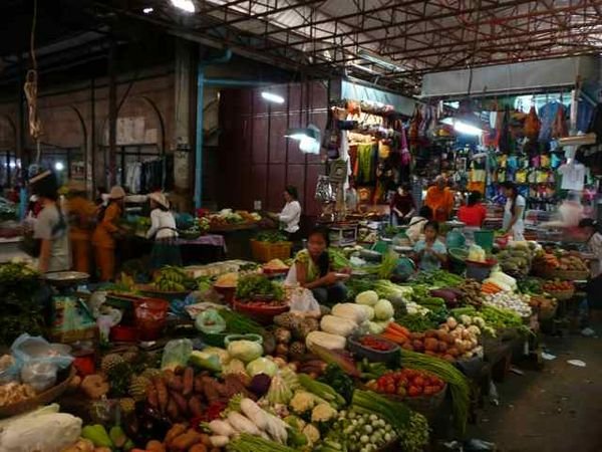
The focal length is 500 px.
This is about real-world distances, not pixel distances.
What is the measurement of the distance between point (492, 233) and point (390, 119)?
5772mm

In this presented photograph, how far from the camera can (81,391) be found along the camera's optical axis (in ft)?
9.72

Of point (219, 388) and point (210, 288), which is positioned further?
point (210, 288)

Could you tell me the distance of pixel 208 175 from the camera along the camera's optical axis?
14.0 metres

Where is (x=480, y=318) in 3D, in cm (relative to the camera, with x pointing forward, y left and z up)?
(491, -177, -92)

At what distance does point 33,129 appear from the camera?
248 inches

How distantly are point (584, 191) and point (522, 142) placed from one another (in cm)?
163

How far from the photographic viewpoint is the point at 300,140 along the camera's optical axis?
11.9 metres

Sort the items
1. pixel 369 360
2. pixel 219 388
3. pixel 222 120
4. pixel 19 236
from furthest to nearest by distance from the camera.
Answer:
pixel 222 120, pixel 19 236, pixel 369 360, pixel 219 388

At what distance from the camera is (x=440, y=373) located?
12.0ft

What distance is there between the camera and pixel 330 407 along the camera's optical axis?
2969mm

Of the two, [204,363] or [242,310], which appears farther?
[242,310]

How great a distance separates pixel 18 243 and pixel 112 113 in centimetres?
342

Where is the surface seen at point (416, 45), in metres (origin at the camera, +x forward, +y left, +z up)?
(15.09, -3.52, 5.47)

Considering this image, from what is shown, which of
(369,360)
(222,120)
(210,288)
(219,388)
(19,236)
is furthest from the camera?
(222,120)

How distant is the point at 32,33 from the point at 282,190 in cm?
786

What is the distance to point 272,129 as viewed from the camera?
1291cm

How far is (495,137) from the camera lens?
10.5 m

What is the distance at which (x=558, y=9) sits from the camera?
334 inches

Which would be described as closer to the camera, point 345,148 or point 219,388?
point 219,388

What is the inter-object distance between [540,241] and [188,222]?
6593 mm

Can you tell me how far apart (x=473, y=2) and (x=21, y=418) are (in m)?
11.7

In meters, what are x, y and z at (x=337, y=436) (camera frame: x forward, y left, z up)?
(2.80, -0.21, -1.18)
